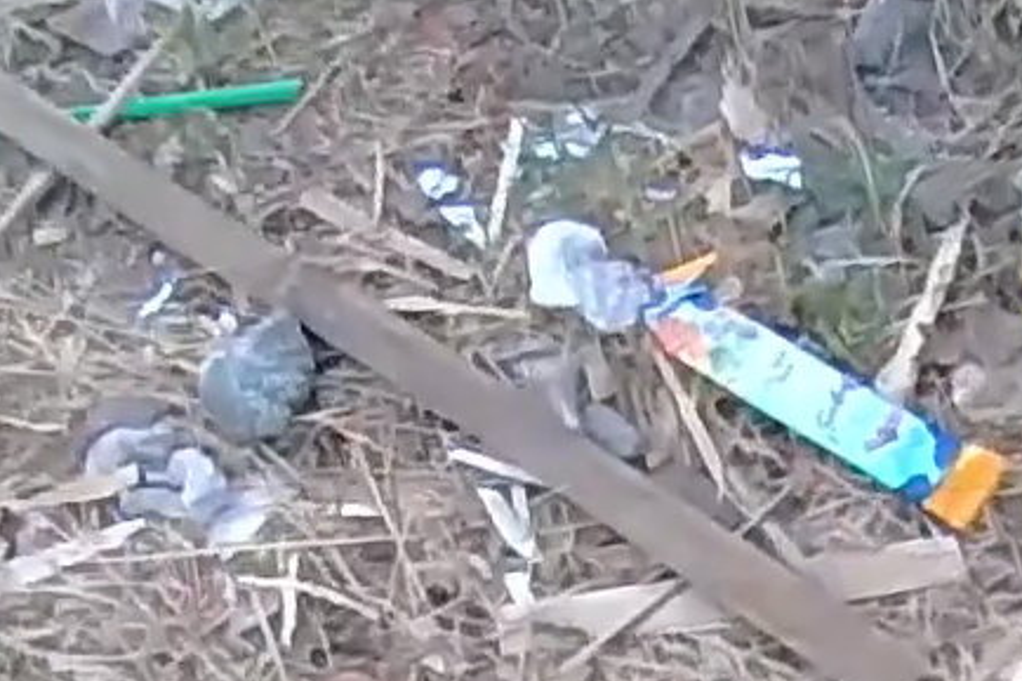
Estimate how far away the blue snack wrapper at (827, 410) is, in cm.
58.1
